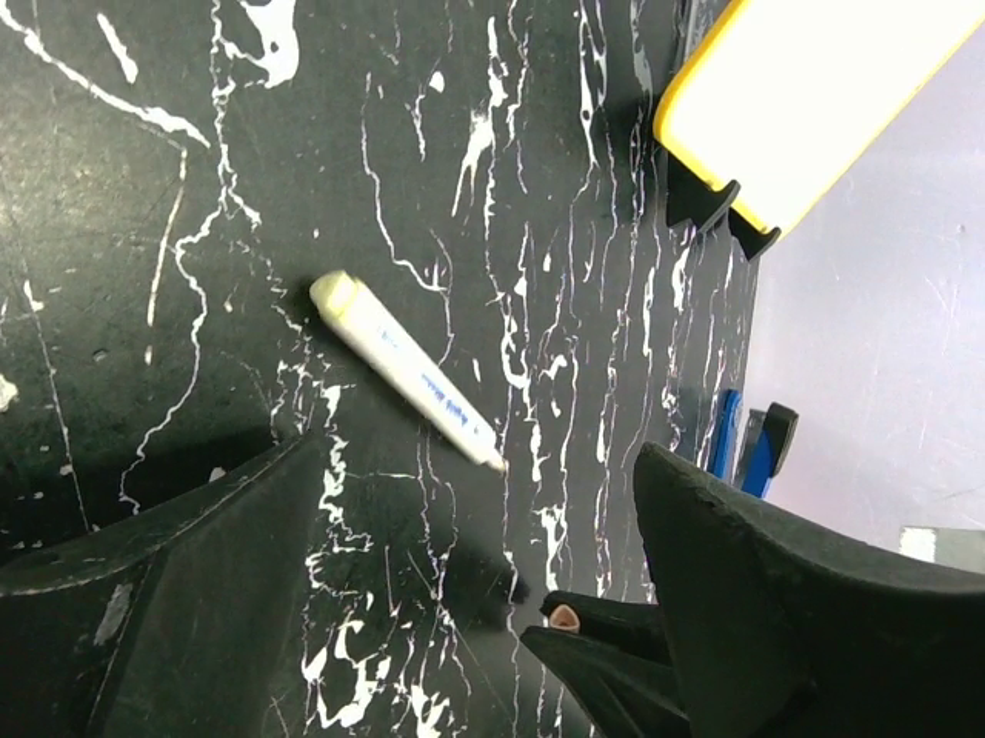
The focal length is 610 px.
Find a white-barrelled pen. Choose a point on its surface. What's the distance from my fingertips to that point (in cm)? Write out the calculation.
Where the fingertips would meet: pixel (474, 450), depth ≈ 14.9 cm
White-barrelled pen: pixel (347, 303), depth ≈ 15.1 cm
Ahead = object depth - fingertip depth = 15.1 - 14.9 = 0.2 cm
Right of the fingertips ≈ -3.2 cm
Down from the fingertips ≈ -3.6 cm
Straight-line distance = √(ahead² + right² + down²) = √(0.2² + (-3.2)² + (-3.6)²) = 4.8 cm
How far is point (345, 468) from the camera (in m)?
0.174
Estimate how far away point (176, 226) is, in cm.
12.2
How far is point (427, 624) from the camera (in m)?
0.222
